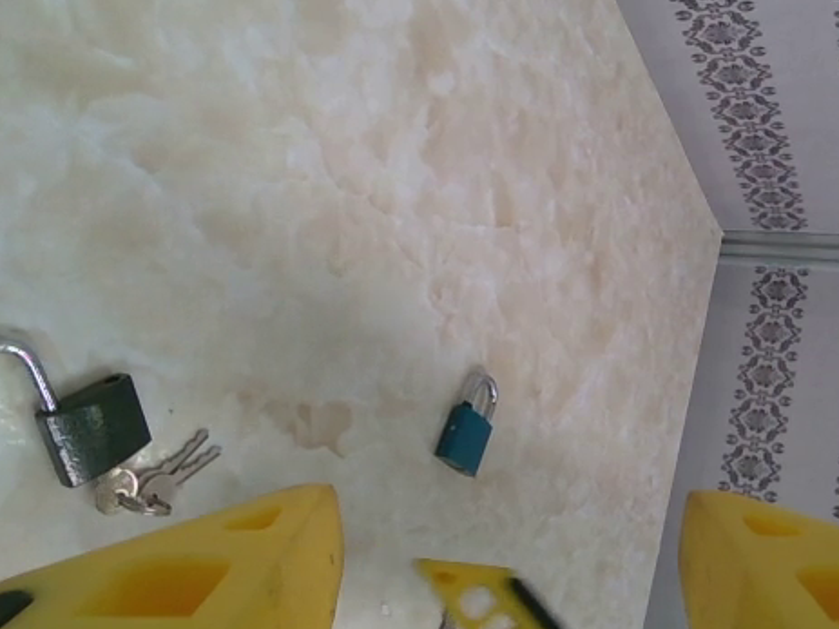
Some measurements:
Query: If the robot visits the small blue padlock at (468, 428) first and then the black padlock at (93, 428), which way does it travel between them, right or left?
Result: Left.
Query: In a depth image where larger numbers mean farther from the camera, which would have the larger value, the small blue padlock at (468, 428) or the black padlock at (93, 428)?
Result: The small blue padlock.
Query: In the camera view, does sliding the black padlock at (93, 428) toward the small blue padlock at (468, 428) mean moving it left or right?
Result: Right.
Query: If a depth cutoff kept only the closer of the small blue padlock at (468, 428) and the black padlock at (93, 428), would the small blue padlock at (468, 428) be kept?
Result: No.
